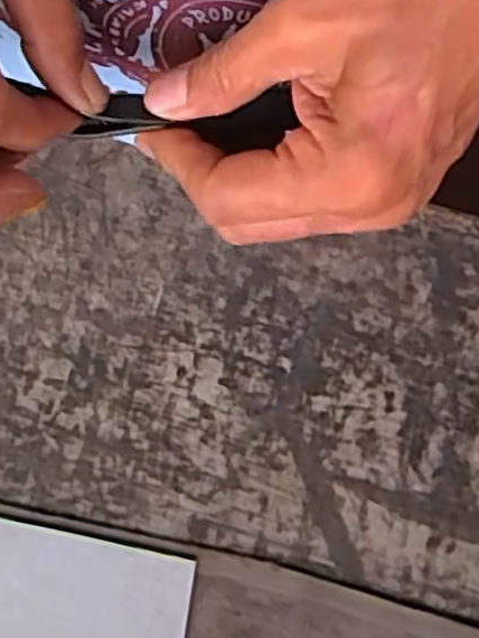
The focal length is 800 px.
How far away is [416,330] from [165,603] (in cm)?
20.1

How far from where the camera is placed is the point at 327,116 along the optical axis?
0.208 meters

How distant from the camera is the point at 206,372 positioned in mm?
465

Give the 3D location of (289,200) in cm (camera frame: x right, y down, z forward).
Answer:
(1.3, -3.2, 21.5)

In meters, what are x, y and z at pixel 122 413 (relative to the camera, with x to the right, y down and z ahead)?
(-0.066, 0.051, 0.456)

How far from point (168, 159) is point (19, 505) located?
269 millimetres

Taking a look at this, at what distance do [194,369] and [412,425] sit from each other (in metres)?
0.124

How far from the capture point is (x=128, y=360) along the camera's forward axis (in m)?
0.464

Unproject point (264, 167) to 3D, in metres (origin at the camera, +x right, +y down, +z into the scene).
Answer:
(0.007, -0.041, 0.216)

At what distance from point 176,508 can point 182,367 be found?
74mm

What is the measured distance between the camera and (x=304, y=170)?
8.27 inches

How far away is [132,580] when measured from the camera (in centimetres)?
43.5

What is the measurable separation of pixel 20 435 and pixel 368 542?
194 millimetres

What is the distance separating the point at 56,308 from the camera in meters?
0.469

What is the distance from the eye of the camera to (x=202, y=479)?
451mm

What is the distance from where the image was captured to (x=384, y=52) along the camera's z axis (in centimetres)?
19.7

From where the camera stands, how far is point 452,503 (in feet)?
1.497

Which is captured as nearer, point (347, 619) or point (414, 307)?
point (347, 619)

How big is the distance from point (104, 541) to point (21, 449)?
0.066 meters
